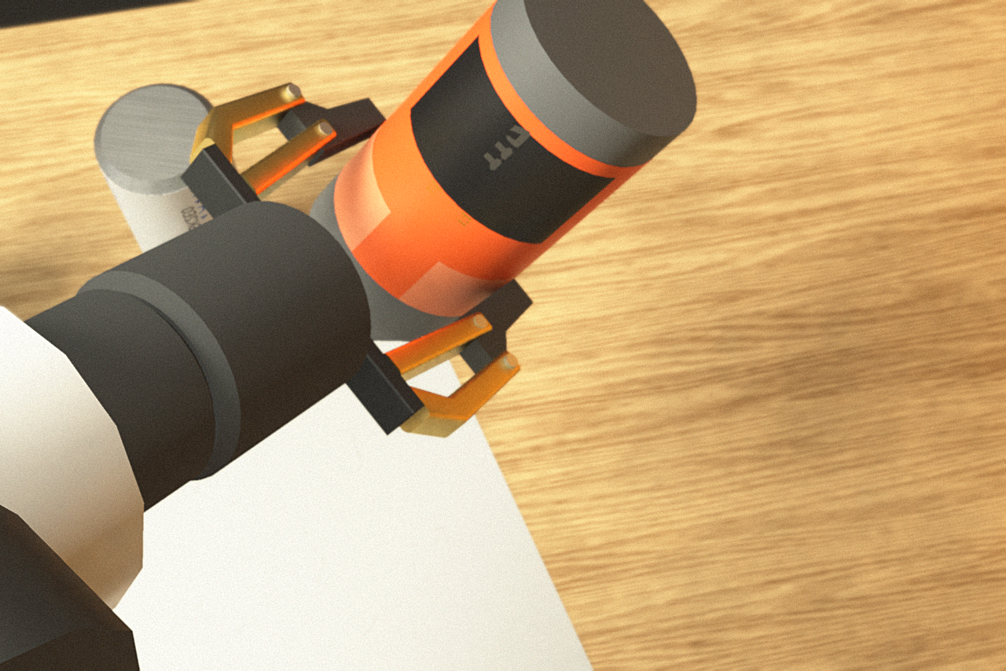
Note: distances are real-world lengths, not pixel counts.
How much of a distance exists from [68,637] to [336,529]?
41.5cm

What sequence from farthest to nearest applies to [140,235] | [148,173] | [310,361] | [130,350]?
[140,235] > [148,173] > [310,361] > [130,350]

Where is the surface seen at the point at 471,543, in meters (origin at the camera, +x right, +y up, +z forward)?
(-0.014, -0.096, 0.650)

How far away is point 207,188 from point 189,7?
0.40 metres

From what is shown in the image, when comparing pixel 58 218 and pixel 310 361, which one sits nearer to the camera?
pixel 310 361

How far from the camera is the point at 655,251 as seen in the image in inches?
27.95

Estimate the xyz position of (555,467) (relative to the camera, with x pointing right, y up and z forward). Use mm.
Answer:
(25, -62, 665)

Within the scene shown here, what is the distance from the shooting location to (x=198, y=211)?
0.59 m

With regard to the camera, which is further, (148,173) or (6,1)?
(6,1)

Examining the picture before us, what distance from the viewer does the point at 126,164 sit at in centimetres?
57.3

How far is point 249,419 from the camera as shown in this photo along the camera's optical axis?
34.1 cm

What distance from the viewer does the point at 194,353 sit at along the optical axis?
13.05 inches

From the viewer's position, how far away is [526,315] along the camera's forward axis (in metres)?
0.70

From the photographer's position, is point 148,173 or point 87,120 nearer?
point 148,173

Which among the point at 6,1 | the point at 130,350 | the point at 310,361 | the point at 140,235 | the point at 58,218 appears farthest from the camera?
the point at 6,1

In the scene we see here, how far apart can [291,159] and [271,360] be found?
8.7 cm

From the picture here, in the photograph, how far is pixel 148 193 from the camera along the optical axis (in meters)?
0.57

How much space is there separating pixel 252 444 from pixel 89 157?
0.42m

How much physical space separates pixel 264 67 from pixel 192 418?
0.46 m

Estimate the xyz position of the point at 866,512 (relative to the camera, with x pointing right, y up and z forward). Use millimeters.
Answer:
(169, -83, 658)

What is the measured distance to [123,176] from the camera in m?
0.57

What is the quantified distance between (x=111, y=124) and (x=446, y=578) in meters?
0.25

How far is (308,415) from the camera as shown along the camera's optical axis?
0.67 m
